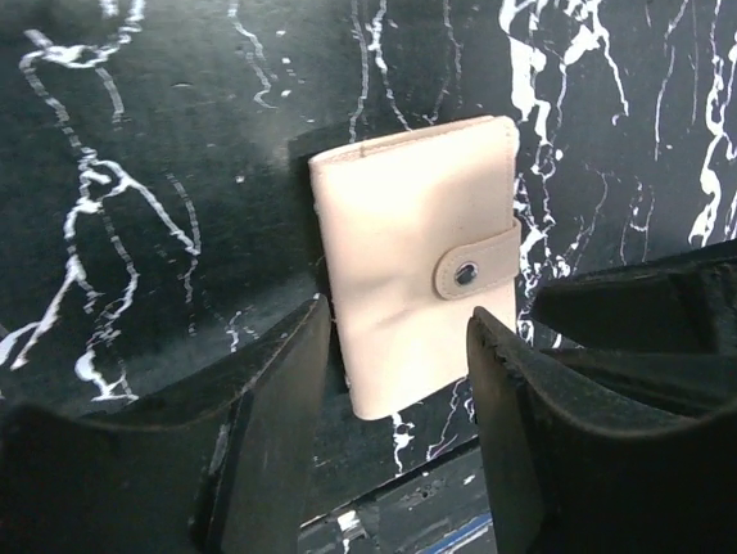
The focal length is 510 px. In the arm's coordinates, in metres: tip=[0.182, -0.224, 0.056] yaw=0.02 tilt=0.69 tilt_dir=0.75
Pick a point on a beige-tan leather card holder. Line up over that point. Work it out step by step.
Beige-tan leather card holder: at (420, 229)
Going straight down, the gripper lands at: (361, 281)
Gap right in the image ≈ 0.022 m
Gap up in the image ≈ 0.015 m
Image right, in the arm's axes = (cos(yaw), sin(yaw)) = (cos(0.02), sin(0.02)) = (1.000, 0.020)
Image up, in the arm's axes = (-sin(yaw), cos(yaw)) = (-0.020, 1.000)
Move = gap right × image right + gap up × image up = 0.022 × (1.000, 0.020) + 0.015 × (-0.020, 1.000) = (0.022, 0.015) m
Goal = tip + move = (0.182, -0.224) + (0.022, 0.015) = (0.204, -0.209) m
Distance to move = √(0.022² + 0.015²) = 0.027 m
Lined up already (within 0.02 m)? 0.027 ≥ 0.02, so no
